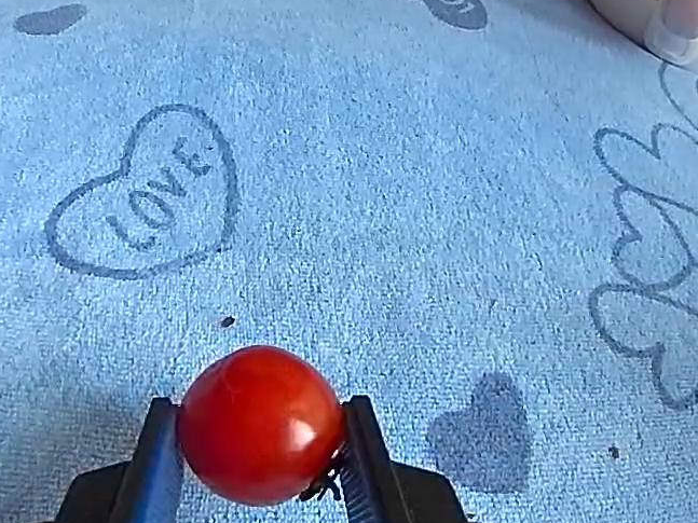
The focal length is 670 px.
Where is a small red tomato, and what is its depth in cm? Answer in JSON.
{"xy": [257, 423], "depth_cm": 10.6}
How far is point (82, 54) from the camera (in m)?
0.26
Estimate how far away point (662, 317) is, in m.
0.20
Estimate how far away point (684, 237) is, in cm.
22.7
